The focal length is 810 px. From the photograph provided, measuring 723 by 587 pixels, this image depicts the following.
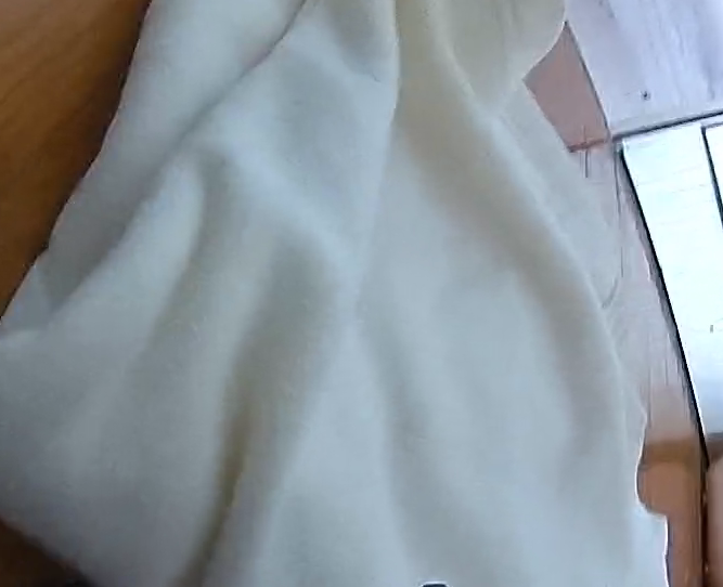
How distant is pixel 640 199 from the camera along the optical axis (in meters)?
1.142

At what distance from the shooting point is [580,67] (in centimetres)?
89.2

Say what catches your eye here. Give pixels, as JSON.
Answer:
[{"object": "cream-white garment", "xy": [327, 309]}]

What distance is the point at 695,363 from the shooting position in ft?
4.318

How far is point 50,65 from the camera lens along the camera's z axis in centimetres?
14.6

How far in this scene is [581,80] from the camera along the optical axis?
34.06 inches

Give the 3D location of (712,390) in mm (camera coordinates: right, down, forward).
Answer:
(630, 149, 1347)

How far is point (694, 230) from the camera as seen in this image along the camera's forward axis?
45.35 inches

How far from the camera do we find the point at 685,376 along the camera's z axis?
1.293m

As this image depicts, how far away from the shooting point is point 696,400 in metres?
1.364
